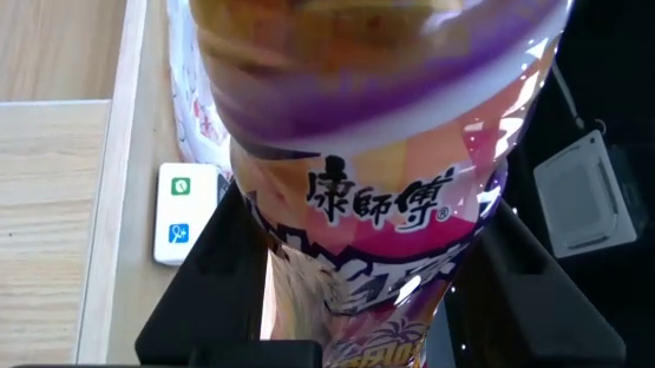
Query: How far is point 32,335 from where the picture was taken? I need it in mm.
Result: 258 mm.
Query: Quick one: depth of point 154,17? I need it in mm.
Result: 395 mm.
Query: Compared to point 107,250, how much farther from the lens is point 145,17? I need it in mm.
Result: 85 mm.
